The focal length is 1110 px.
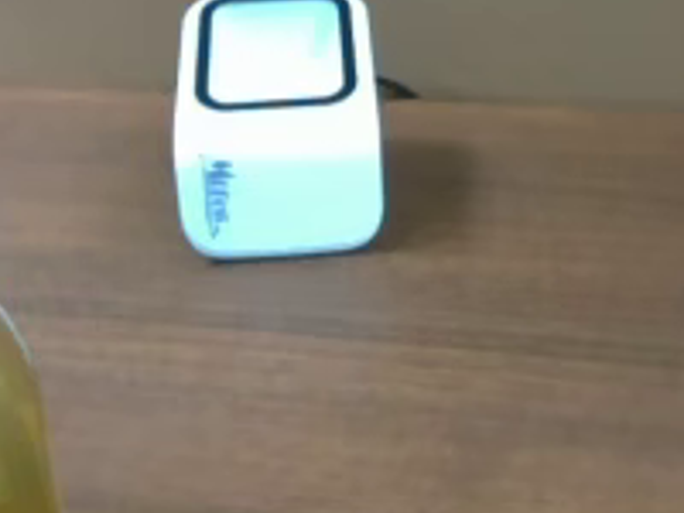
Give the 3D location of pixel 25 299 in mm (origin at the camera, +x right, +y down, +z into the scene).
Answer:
(-132, 17, 487)

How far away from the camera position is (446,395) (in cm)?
41.2

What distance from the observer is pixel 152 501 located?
1.244 feet

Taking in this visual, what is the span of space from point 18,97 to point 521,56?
302mm

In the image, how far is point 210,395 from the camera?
1.389 ft

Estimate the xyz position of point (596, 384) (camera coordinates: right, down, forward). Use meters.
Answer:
(0.095, 0.047, 0.411)

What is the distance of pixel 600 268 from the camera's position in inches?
18.72

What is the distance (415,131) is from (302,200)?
0.465ft

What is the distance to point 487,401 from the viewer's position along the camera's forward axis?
0.407 m

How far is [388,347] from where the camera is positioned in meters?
0.439

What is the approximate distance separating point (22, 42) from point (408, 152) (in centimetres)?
26.1

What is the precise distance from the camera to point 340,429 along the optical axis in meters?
0.403

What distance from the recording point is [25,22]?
67.4 centimetres

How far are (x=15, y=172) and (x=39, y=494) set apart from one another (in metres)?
0.374

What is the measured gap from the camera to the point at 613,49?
603 millimetres

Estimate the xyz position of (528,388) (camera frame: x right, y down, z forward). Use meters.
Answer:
(0.070, 0.048, 0.412)
